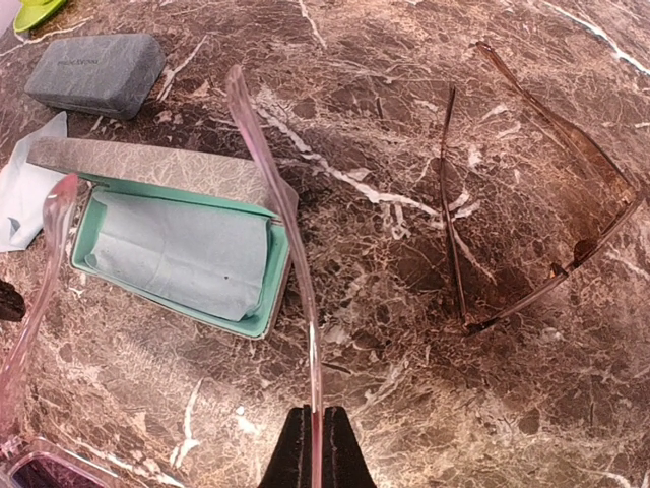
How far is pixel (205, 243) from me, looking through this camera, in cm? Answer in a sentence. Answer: The estimated depth of pixel (205, 243) from the camera is 20.3 centimeters.
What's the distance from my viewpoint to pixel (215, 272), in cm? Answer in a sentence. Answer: Pixel (215, 272) has a depth from the camera of 20.5 centimeters.
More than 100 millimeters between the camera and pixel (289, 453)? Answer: No.
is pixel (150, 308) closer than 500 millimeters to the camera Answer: Yes.
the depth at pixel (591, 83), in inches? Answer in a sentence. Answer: In this image, the depth of pixel (591, 83) is roughly 7.7 inches.
